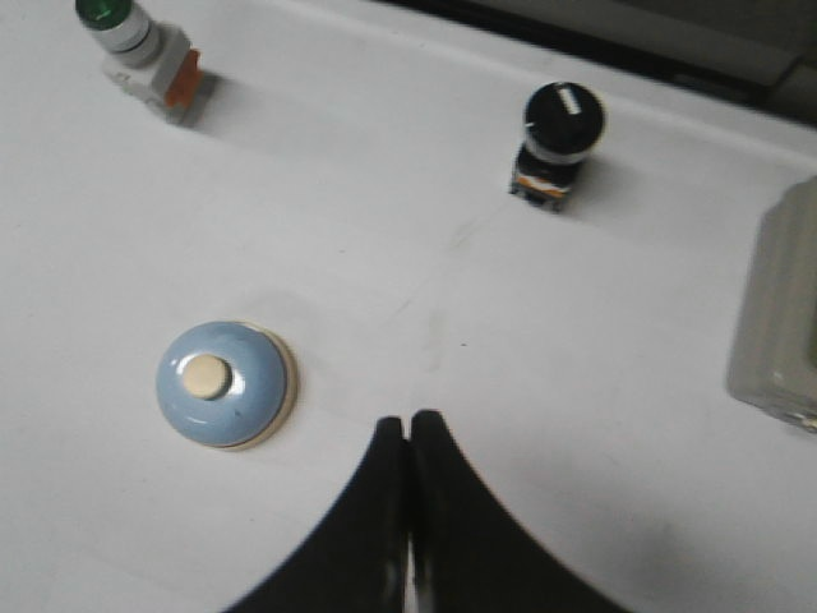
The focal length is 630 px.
> Any idea how wide the black-knobbed selector switch is, in centimetres? No need to be exact.
3 cm
> Find the depth of the black-knobbed selector switch. (in centimetres) No need to be exact.
27 cm
